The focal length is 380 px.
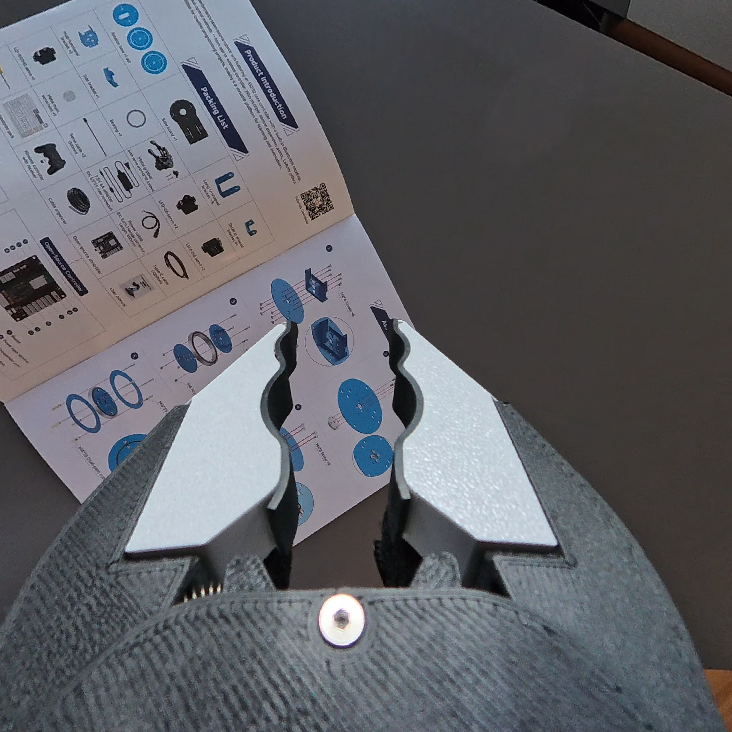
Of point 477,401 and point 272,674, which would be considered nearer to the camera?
point 272,674

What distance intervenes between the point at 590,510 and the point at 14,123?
354 mm

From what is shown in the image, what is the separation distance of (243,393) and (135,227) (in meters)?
0.214

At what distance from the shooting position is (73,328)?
0.247 metres

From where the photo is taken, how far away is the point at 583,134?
338mm

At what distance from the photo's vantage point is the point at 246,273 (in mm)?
281

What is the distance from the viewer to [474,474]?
7.7 centimetres

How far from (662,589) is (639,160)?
1.389 ft

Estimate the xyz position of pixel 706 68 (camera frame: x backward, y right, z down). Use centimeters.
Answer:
(-36.9, 32.1, -28.3)

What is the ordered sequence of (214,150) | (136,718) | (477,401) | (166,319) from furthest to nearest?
(166,319) → (214,150) → (477,401) → (136,718)

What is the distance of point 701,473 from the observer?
0.418 m

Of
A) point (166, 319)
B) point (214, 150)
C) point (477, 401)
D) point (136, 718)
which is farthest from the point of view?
point (166, 319)

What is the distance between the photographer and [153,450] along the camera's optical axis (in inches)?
3.12

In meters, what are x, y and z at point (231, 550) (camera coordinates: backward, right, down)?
(-0.065, -0.023, 0.031)

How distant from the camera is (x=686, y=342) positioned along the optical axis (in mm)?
393

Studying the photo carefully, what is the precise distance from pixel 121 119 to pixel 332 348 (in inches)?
8.24

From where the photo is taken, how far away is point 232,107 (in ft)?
0.814

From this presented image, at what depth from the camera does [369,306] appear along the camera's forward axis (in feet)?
1.009

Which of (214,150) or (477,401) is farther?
(214,150)

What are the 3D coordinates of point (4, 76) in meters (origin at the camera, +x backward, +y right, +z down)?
(-0.224, -0.230, -0.184)

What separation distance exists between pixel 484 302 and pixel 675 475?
11.12 inches

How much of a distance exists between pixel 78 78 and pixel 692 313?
1.806 ft

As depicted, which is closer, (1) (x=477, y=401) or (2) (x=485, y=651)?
(2) (x=485, y=651)
